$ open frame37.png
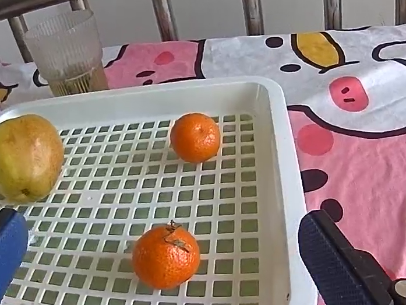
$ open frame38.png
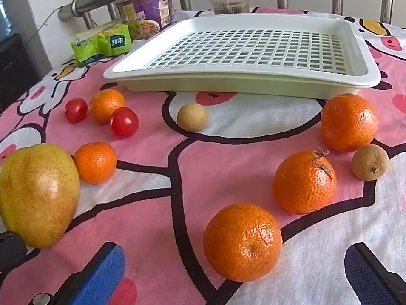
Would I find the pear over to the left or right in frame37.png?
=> left
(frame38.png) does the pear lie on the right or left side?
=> left
